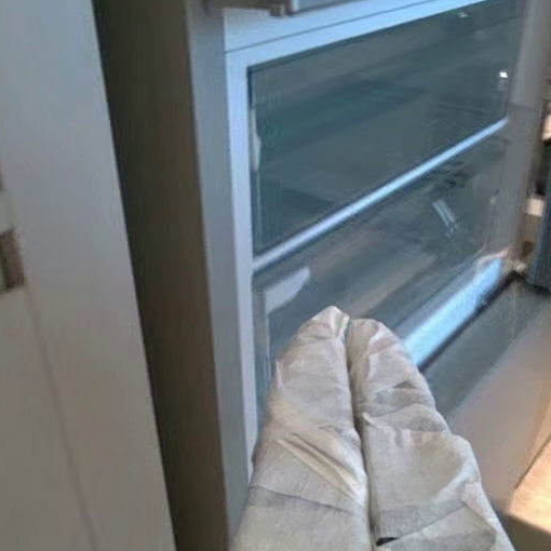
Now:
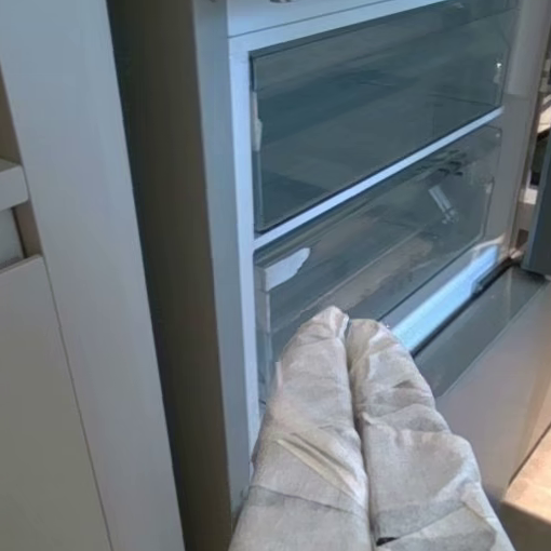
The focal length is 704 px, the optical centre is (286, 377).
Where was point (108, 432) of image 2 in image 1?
[99, 468]
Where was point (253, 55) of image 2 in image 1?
[251, 70]
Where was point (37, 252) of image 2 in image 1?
[20, 282]
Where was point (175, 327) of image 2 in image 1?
[170, 353]
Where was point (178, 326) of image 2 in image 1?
[173, 352]
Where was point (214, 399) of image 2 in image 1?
[211, 426]
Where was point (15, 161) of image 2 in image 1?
out of view
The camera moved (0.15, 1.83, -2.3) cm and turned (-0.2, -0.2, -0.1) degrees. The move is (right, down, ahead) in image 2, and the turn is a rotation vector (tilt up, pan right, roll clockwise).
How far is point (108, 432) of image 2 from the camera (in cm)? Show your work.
Match in image 1: (99, 468)
Lens distortion: small
Corrected for the turn = (99, 468) rotated by (0.2, 0.2, 0.1) degrees = (102, 465)
Parallax in y = 465 − 432 = 33 px
Pixels from centre = 465 − 377 = 88 px
Depth = (focal length × move down − pixels from centre × move ahead) / parallax = (704 × 1.83 − 88 × (-2.3)) / 33 = (1288.32 − (-202.4)) / 33 = 1490.72 / 33 = 45.2 cm
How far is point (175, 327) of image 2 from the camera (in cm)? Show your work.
Match in image 1: (170, 353)
Lens distortion: small
Corrected for the turn = (170, 353) rotated by (0.2, 0.2, 0.1) degrees = (173, 350)
Parallax in y = 350 − 327 = 23 px
Pixels from centre = 350 − 377 = -27 px
Depth = (focal length × move down − pixels from centre × move ahead) / parallax = (704 × 1.83 − (-27) × (-2.3)) / 23 = (1288.32 − 62.1) / 23 = 1226.22 / 23 = 53.3 cm
